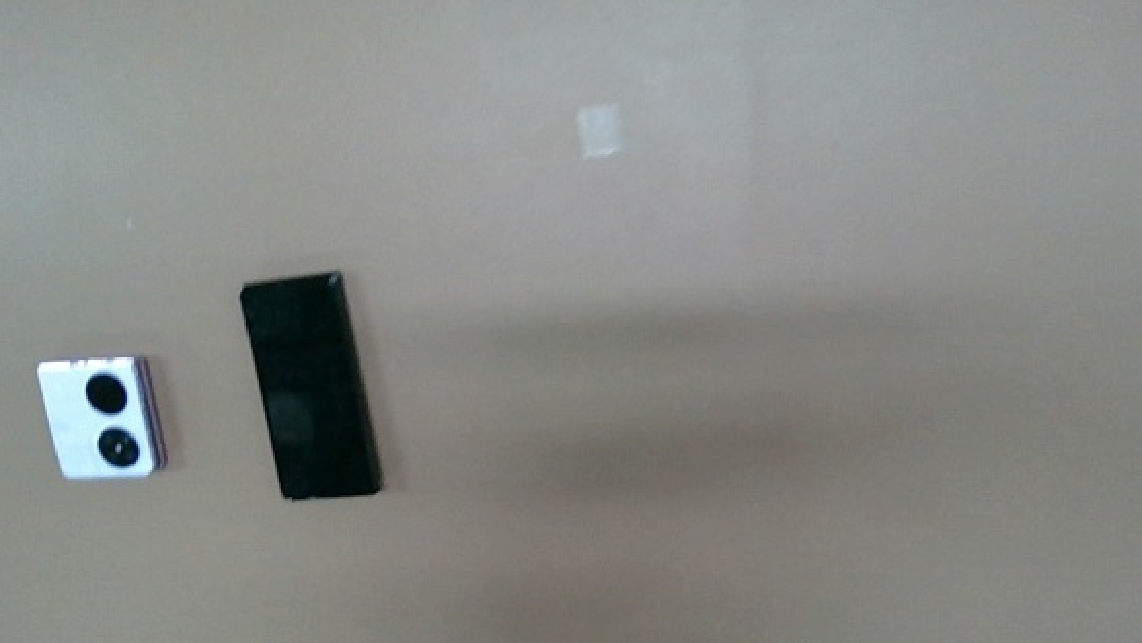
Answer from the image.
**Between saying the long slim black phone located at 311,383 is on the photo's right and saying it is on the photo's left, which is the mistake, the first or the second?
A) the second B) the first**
B

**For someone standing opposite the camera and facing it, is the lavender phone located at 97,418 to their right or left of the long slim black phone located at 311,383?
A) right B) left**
A

